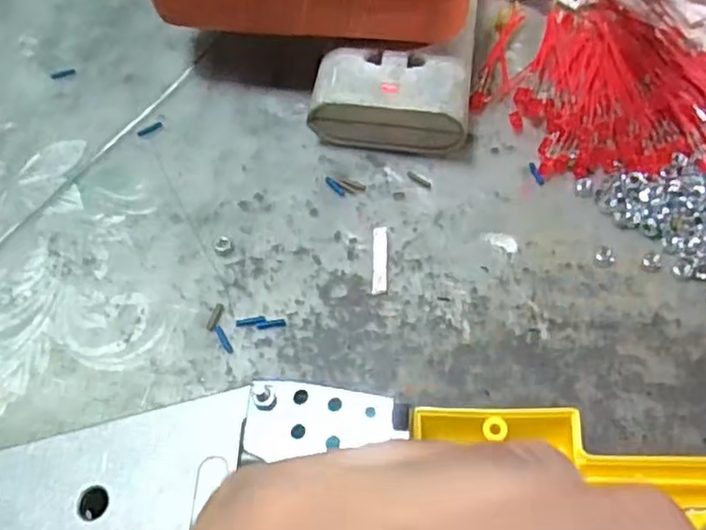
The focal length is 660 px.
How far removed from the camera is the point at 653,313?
0.241 metres

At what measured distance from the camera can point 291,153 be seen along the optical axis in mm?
276

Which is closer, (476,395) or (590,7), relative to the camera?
(476,395)

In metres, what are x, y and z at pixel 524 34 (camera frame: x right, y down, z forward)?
(0.081, -0.108, 0.308)

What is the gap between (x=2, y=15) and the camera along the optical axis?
0.312 meters

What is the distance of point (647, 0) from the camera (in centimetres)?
30.9

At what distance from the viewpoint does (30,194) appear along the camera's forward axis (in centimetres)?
26.5

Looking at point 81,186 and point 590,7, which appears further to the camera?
point 590,7

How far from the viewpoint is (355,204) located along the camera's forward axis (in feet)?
0.866

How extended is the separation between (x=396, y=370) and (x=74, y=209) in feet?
0.463

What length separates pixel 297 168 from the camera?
272 millimetres

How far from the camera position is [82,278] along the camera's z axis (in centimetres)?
24.7

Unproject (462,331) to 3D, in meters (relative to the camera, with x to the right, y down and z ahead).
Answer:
(0.039, 0.024, 0.237)

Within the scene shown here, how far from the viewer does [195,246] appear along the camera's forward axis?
25.4 centimetres

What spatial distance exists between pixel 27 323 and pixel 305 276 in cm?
10.0

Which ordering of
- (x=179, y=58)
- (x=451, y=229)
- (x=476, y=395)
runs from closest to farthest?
(x=476, y=395) → (x=451, y=229) → (x=179, y=58)

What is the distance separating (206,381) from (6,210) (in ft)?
0.359

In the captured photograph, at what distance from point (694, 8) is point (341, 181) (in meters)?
0.190

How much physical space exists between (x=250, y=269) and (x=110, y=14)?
15.4cm

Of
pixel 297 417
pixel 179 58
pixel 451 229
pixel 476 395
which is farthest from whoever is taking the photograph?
pixel 179 58

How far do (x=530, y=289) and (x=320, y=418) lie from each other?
99 millimetres

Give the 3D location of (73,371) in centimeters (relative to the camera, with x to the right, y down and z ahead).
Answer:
(-9.7, 3.7, 23.1)

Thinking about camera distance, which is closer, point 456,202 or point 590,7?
point 456,202
